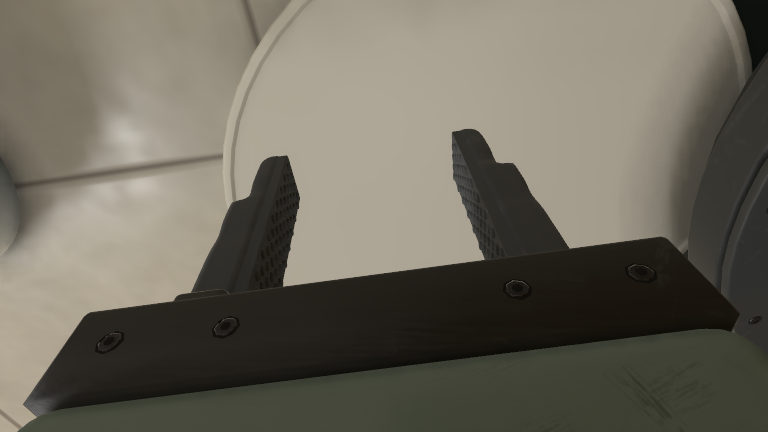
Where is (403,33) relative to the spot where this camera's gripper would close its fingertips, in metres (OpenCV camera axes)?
(0.015, -0.077, 0.060)

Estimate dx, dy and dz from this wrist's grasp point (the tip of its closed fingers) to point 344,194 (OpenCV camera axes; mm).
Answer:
(-22, 5, 117)

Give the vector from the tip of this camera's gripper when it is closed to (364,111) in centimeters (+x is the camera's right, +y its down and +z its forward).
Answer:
(-0.7, -4.2, 8.4)

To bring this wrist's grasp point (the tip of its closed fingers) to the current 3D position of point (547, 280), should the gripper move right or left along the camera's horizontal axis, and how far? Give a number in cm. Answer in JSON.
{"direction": "right", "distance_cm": 3.2}

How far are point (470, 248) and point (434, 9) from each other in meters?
0.166

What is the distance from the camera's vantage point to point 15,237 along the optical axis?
1.645 feet

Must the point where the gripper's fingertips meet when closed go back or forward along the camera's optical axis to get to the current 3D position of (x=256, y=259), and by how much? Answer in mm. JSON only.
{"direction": "back", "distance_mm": 54}

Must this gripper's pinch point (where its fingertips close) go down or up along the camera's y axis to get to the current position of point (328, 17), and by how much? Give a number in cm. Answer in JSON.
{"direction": "up", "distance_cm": 8.3}

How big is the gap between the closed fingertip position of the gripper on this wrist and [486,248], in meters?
0.061

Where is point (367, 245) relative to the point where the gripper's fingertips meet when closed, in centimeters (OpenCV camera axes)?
(-0.8, 4.1, 14.3)

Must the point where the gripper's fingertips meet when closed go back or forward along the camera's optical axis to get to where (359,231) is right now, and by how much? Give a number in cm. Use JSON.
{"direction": "forward", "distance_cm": 13.5}

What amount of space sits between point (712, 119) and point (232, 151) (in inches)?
11.69

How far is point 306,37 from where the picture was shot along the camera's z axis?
22.1cm

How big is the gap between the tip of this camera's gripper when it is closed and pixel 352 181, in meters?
0.112

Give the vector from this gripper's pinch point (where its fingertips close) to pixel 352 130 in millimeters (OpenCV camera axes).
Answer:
(-15, -32, 90)

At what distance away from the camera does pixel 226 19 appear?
376mm

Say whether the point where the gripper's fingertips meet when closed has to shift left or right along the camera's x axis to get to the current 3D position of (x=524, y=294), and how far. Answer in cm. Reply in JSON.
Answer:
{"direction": "right", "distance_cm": 2.8}

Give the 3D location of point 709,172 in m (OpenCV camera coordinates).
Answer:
(0.191, -0.026, 0.247)

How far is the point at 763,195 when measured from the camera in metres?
0.220

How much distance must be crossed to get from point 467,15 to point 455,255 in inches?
6.52
